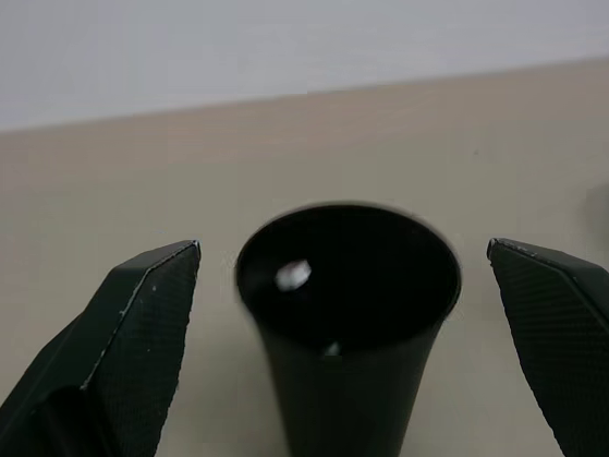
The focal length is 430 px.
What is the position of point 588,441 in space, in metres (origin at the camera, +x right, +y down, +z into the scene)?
(0.046, 0.034, 0.069)

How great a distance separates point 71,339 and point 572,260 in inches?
3.37

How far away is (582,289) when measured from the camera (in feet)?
0.23

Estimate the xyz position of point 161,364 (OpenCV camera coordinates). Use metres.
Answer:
(-0.026, 0.025, 0.079)

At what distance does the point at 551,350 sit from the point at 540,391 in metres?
0.01

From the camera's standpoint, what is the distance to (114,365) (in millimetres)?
63

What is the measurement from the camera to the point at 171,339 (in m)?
0.09

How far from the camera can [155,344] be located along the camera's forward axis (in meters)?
0.08

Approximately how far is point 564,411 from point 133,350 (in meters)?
0.07

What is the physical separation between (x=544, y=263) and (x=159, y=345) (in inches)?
2.85

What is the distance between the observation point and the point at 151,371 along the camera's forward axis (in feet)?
0.24

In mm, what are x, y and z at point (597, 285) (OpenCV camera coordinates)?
(49, 9, 71)

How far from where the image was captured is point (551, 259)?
80 millimetres

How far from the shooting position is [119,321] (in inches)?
2.56

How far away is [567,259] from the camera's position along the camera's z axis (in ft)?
0.26

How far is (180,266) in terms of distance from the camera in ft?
0.30
